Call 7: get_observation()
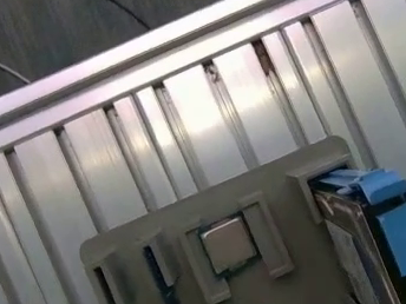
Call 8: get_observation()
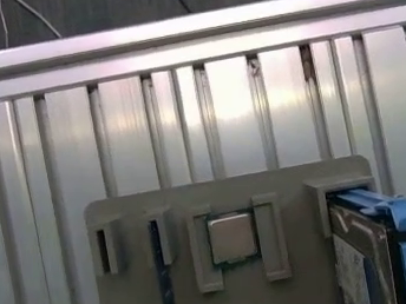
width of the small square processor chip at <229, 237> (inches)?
Somewhere near 1.2 inches.
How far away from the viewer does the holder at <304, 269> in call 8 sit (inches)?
It's roughly 13.1 inches from the lens.
